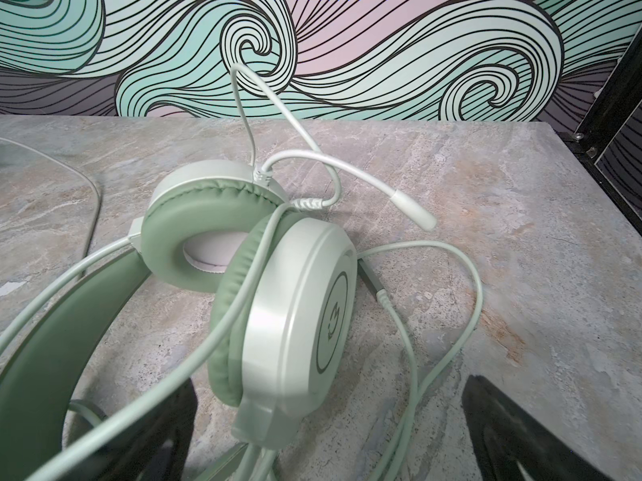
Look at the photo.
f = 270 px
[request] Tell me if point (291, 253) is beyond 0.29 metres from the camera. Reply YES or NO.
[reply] NO.
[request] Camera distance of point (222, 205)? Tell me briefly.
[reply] 0.16 metres.
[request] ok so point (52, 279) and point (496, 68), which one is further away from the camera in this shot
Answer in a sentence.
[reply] Point (496, 68), it's more distant.
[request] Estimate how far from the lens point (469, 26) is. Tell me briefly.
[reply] Approximately 0.33 metres.
